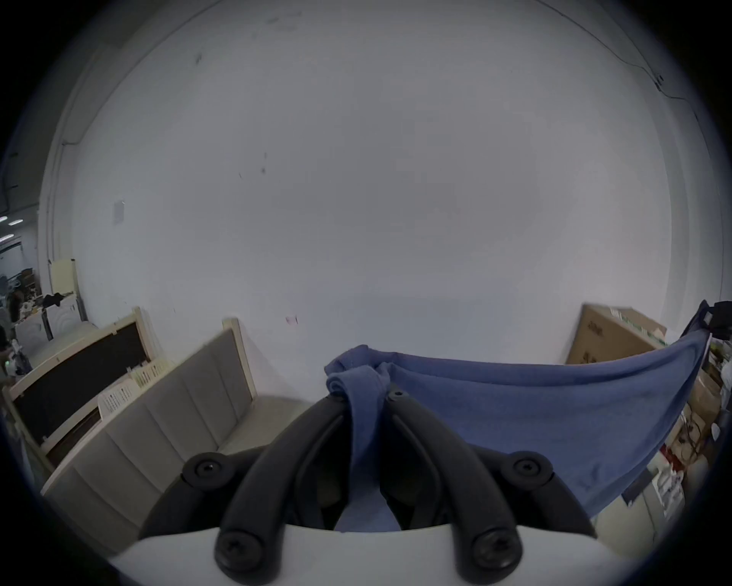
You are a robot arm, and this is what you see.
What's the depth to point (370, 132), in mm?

Around 567 mm

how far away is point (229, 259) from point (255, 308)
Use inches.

Around 8.7 in

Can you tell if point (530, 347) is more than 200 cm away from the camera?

No

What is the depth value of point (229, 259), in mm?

Around 733 mm

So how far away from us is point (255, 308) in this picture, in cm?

Around 77.8 cm

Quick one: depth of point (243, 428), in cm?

Around 67.0 cm

